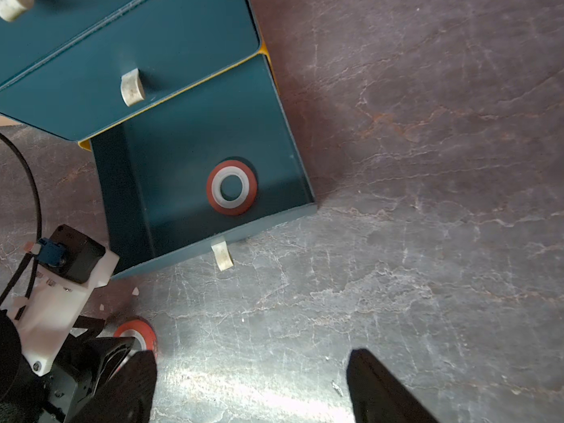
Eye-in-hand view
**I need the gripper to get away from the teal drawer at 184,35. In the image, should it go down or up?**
down

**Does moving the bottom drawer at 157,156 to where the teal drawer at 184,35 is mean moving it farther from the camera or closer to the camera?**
closer

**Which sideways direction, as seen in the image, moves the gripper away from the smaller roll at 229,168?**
right

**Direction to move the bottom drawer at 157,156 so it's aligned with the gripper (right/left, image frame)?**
right

